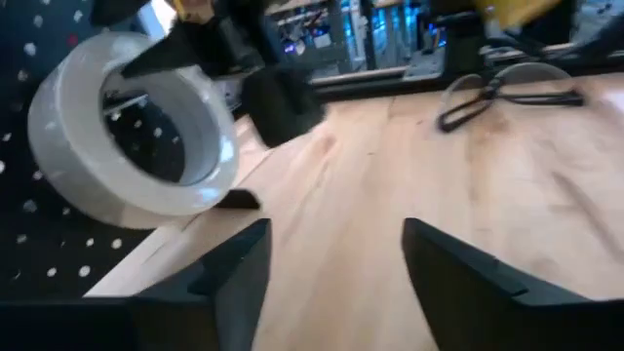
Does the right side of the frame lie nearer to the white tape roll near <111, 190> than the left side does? no
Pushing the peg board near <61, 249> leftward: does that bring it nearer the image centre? no
